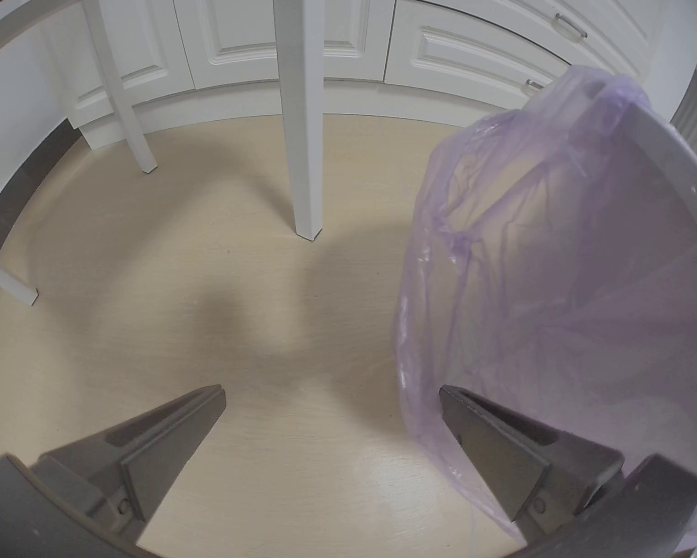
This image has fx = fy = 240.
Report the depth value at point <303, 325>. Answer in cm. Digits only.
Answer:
23.9
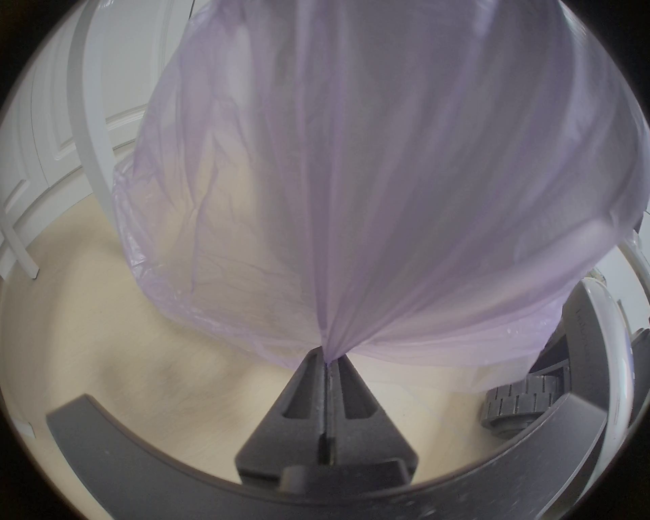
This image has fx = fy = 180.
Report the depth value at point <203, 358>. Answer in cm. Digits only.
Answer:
12.5
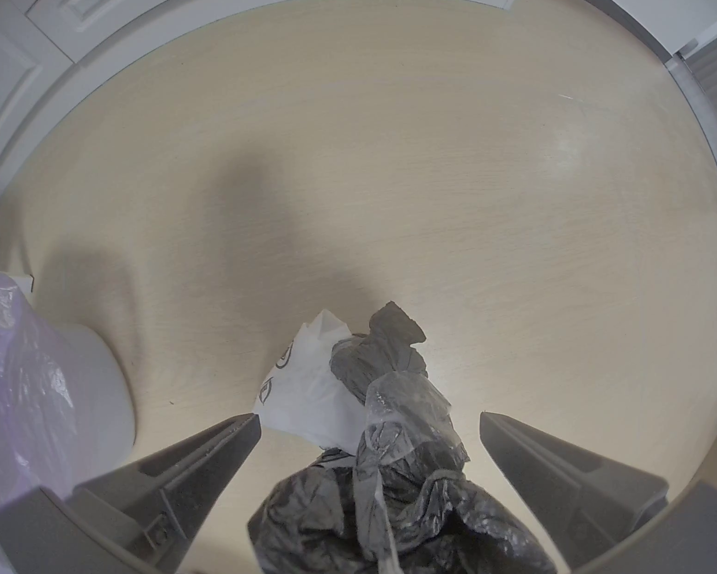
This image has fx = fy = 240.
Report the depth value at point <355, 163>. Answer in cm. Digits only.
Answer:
21.4
